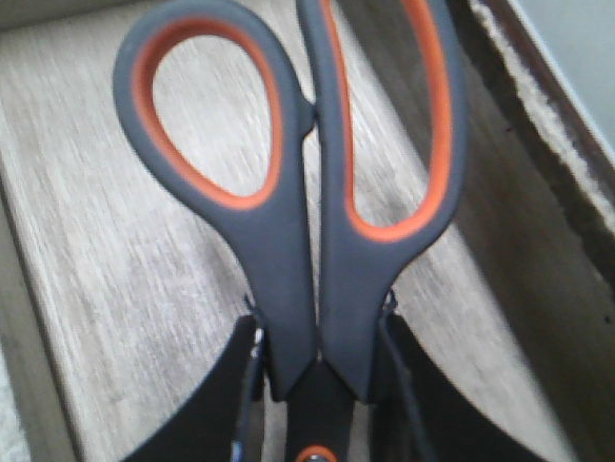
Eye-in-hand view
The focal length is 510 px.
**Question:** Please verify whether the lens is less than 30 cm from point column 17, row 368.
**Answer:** Yes.

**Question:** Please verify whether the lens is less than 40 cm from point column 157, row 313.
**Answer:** Yes.

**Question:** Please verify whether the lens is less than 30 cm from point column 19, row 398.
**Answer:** Yes.

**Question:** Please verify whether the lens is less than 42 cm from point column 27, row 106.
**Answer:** Yes.

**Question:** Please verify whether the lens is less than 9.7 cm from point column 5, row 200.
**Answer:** No.

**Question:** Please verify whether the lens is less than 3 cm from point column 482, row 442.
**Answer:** No.

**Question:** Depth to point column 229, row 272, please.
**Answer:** Approximately 17.8 cm.

